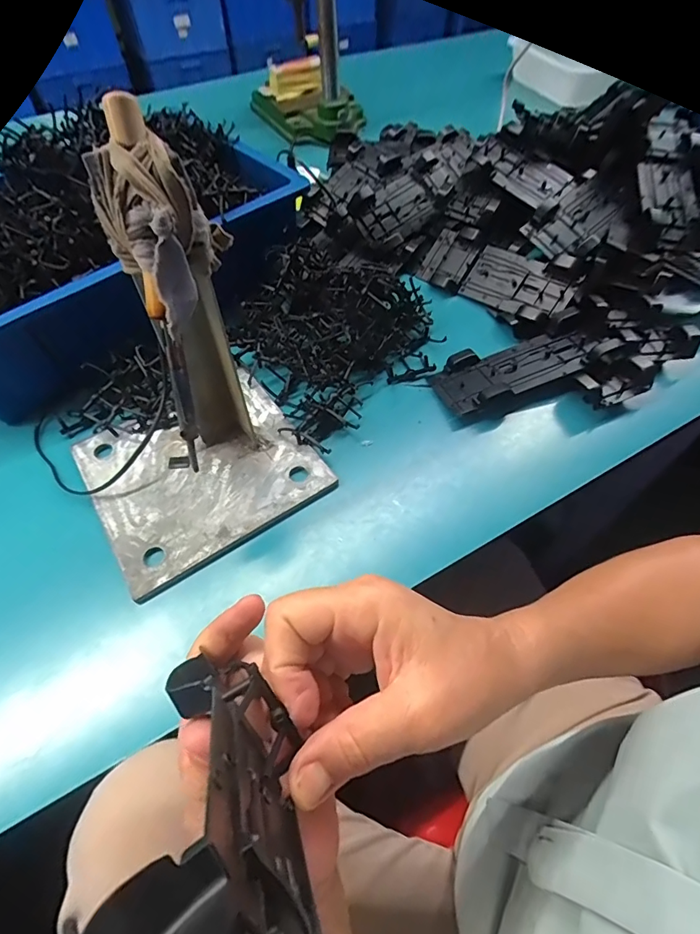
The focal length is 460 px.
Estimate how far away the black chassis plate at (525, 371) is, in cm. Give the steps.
Endpoints: (442, 404), (617, 339)
Actual span ≈ 19.8 cm
Span in pixels = √((617 − 442)² + (404 − 339)²) = 187 px
Distance from the camera = focal length × actual span ÷ span in pixels = 460 × 19.8 ÷ 187 = 48.7 cm
